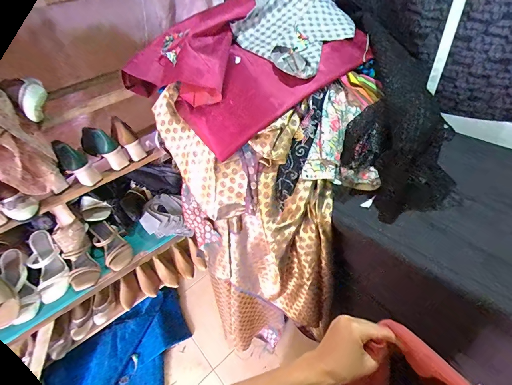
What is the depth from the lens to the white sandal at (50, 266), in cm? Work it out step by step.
Edge pixels: (34, 232), (60, 297)
Physical size parallel to the image plane ~ 22.1 cm
Size in the image = sqrt((60 - 34)**2 + (297 - 232)**2) = 70 px
Focal length ~ 280 px
Depth = focal length * physical size / size in the image = 280 * 22.1 / 70 = 88.4 cm
